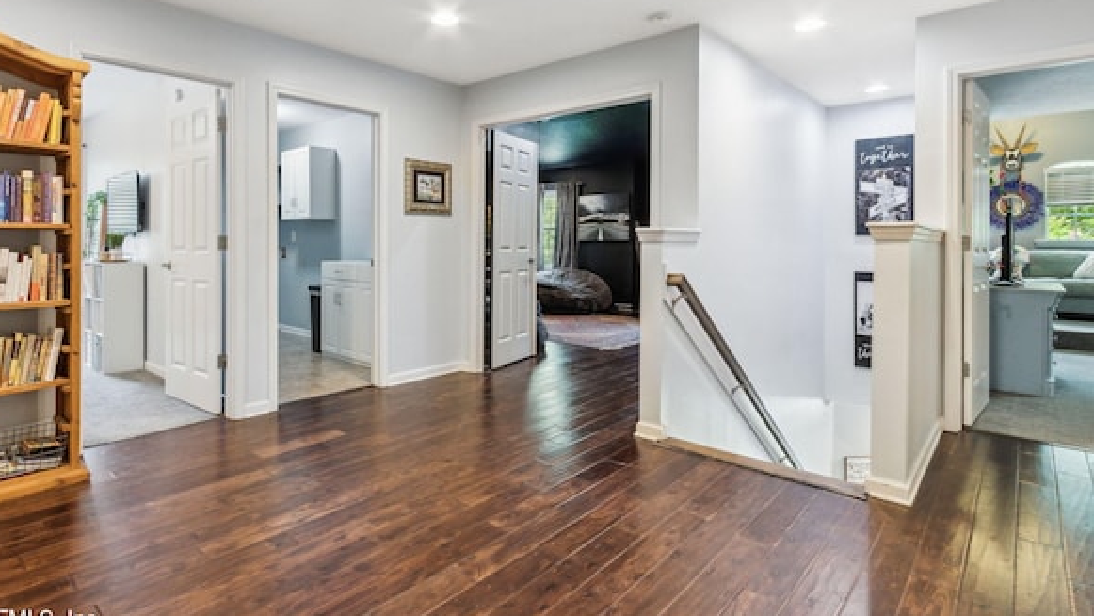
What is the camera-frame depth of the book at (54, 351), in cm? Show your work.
Opposite edges: (57, 326), (47, 382)
Real size across the line of sight ~ 26.2 cm
Size in the image = sqrt((57 - 47)**2 + (382 - 326)**2) = 57 px
Focal length ~ 580 px
Depth = focal length * real size / size in the image = 580 * 26.2 / 57 = 266.6 cm
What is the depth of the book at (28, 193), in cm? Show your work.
Opposite edges: (27, 169), (27, 223)
Real size across the line of sight ~ 24.9 cm
Size in the image = 223 - 169 = 54 px
Depth = focal length * real size / size in the image = 580 * 24.9 / 54 = 267.4 cm
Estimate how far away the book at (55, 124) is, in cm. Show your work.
Opposite edges: (57, 99), (53, 145)
Real size across the line of sight ~ 21.7 cm
Size in the image = sqrt((57 - 53)**2 + (145 - 99)**2) = 46 px
Depth = focal length * real size / size in the image = 580 * 21.7 / 46 = 273.6 cm
